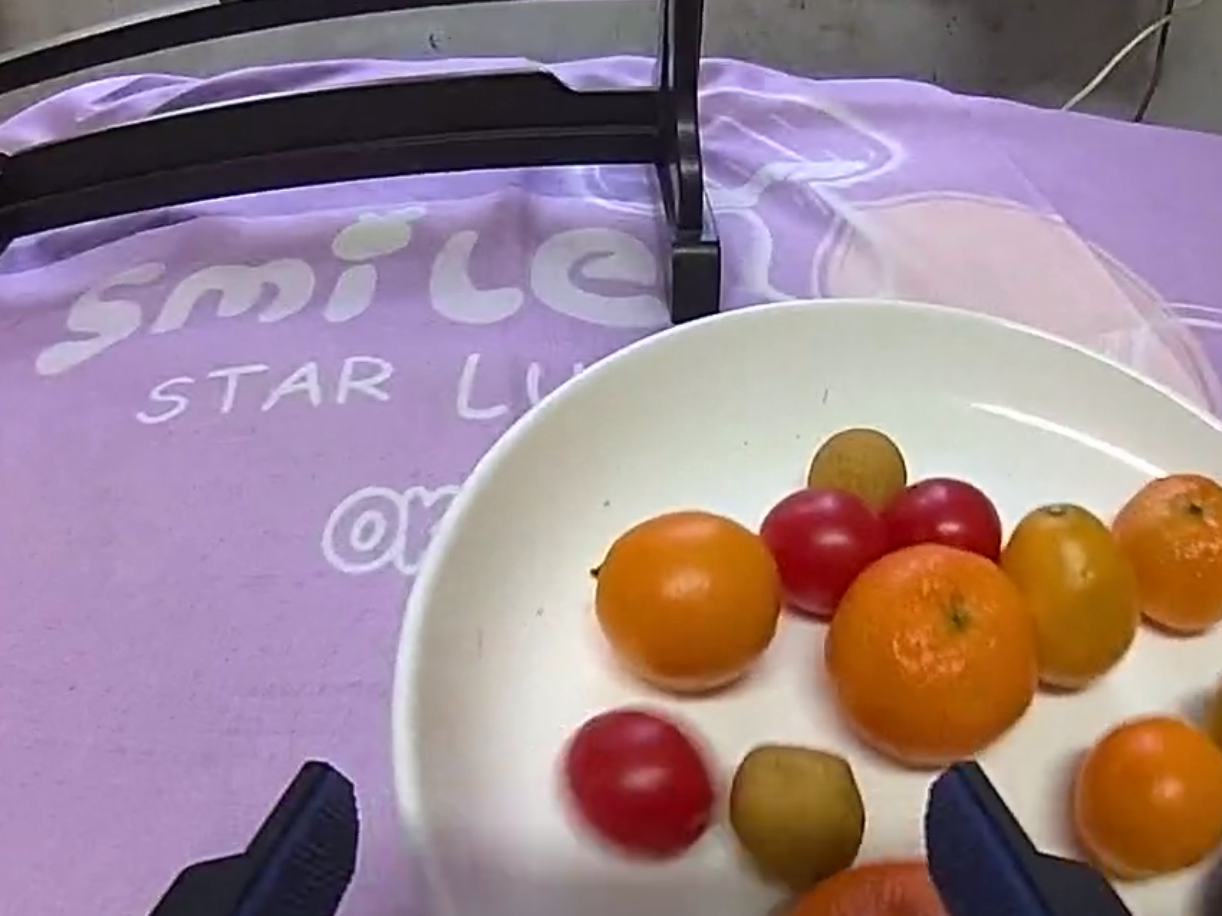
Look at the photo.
is the red tomato located at (639, 780) over 6.8 cm wide
Return JSON.
=> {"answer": false}
What's the camera depth reading for the yellow-green fruit located at (799, 819)? In cm, please. Roughly is fine. Return JSON.
=> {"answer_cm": 15}
